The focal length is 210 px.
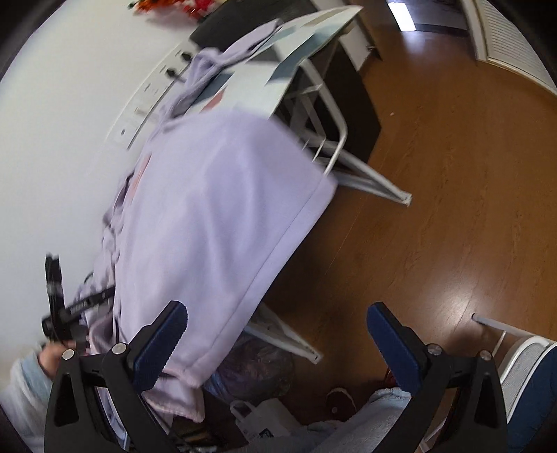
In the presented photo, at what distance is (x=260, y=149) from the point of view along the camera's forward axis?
17.7cm

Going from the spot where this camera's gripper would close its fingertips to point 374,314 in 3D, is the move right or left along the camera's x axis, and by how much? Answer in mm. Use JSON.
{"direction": "right", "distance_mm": 48}

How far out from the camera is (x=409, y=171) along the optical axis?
2.256 ft

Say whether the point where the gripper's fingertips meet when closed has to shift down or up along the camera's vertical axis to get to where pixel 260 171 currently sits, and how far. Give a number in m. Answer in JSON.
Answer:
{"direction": "up", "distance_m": 0.093}

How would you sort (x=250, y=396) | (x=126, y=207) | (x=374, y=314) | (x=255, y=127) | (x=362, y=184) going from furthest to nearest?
(x=362, y=184)
(x=250, y=396)
(x=126, y=207)
(x=255, y=127)
(x=374, y=314)

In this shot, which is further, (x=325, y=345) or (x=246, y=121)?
(x=325, y=345)

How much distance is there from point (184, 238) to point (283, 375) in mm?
741

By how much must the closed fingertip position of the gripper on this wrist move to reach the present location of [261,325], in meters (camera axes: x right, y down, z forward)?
(-0.042, 0.271, 0.575)

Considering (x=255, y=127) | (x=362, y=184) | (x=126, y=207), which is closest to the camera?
(x=255, y=127)

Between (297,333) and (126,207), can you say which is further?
(297,333)

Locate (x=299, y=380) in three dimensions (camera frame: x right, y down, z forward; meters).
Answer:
(0.106, 0.578, 0.722)

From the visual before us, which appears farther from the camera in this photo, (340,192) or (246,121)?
(340,192)

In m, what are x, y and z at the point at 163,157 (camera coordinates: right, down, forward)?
(-0.177, -0.128, 0.294)

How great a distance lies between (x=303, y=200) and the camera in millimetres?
189

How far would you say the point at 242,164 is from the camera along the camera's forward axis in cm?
17.6

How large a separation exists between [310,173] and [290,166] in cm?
2.0

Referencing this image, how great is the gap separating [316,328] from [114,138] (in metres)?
0.985

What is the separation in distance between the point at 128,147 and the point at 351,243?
866mm

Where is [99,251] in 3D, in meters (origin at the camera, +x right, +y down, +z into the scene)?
(-0.628, 0.050, 0.580)

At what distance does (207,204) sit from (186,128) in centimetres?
17.9

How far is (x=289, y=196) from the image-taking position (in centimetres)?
18.6

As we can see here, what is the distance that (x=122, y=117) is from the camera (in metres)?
0.469

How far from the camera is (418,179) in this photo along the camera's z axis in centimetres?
66.0

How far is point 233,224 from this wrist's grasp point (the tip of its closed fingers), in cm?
7.8

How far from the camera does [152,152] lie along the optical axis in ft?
1.246

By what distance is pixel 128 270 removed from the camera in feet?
0.803

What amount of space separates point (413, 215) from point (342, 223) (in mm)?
290
